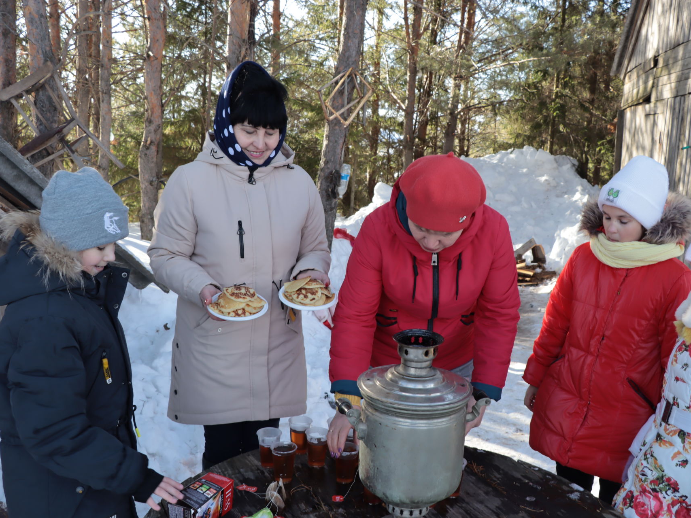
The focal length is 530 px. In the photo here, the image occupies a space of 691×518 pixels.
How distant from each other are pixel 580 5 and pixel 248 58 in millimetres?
11359

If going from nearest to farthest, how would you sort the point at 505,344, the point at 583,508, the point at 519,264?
the point at 583,508
the point at 505,344
the point at 519,264

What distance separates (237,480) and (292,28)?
1524 centimetres

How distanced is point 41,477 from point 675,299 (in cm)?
247

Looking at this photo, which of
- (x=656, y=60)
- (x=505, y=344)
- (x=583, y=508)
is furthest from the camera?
(x=656, y=60)

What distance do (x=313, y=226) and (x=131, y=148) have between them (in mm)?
14563

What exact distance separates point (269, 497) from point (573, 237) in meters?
9.76

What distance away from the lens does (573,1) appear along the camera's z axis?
47.3 ft

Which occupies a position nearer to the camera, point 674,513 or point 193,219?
point 674,513

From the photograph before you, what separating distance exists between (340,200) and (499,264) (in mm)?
16721

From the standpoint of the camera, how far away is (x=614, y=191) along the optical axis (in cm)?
223

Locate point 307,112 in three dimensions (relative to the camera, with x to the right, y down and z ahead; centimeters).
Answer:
(-112, -430, 1571)

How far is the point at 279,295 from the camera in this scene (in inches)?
97.9

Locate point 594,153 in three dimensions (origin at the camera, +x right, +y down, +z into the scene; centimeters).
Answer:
(696, -296, 1471)

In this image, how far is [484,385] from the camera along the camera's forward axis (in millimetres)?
2182

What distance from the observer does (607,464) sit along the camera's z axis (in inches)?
90.7

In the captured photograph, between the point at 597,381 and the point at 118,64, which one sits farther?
the point at 118,64

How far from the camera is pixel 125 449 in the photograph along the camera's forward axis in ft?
5.76

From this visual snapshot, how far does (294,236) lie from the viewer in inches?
103

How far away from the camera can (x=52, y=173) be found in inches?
260

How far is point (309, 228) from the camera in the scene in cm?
272

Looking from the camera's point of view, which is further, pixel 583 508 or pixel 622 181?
pixel 622 181

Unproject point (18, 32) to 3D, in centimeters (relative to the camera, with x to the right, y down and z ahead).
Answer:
(-411, -285, 683)
